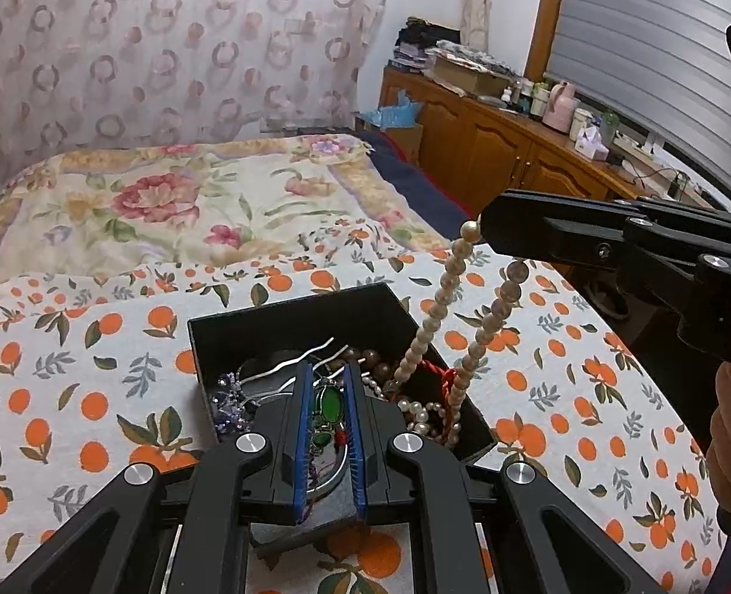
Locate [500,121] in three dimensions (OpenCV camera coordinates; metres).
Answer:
(0.613, -0.758, 1.402)

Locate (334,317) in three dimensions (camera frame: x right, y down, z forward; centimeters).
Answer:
(-1.9, 1.3, 23.3)

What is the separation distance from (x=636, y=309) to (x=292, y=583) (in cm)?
172.3

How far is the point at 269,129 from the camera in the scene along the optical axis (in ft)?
6.227

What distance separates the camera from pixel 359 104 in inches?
80.96

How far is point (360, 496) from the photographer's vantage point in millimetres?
72

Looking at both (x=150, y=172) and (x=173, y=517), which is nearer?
(x=173, y=517)

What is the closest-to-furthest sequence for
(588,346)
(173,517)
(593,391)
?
(173,517), (593,391), (588,346)

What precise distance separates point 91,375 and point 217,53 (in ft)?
6.212

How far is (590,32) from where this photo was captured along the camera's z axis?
3.937 ft

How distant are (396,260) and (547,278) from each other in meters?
0.194

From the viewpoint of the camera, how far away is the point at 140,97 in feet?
4.563

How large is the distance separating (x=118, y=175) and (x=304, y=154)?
646mm

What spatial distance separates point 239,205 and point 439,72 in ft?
4.526

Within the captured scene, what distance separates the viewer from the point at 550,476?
21.7cm

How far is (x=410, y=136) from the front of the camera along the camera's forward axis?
1.776 meters

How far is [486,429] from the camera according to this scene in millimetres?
174

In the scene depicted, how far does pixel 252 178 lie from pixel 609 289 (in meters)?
1.549

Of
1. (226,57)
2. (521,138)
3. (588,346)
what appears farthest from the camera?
(226,57)

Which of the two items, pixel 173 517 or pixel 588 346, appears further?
pixel 588 346

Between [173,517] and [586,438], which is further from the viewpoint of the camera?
[586,438]

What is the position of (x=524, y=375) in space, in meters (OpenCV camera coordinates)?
(0.135, 0.067, 0.285)

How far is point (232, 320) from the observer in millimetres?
198
